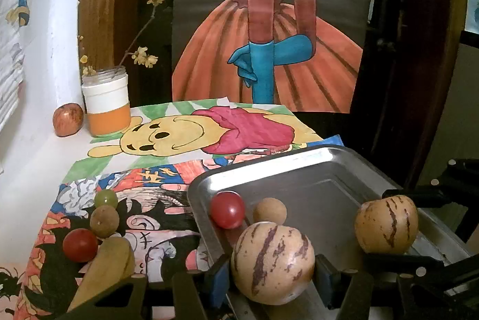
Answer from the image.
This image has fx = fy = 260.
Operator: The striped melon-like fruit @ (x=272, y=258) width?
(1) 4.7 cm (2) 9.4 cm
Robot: 1
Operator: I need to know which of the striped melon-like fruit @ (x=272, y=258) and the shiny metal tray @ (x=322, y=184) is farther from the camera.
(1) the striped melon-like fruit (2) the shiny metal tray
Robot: 2
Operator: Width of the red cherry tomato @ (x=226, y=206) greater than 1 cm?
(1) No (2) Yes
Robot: 2
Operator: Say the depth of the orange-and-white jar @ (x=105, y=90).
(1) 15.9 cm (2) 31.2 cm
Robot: 2
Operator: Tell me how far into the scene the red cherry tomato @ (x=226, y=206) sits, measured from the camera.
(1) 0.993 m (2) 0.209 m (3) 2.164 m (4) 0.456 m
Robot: 2
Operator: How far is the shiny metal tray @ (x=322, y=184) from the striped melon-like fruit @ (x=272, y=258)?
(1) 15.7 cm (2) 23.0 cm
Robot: 1
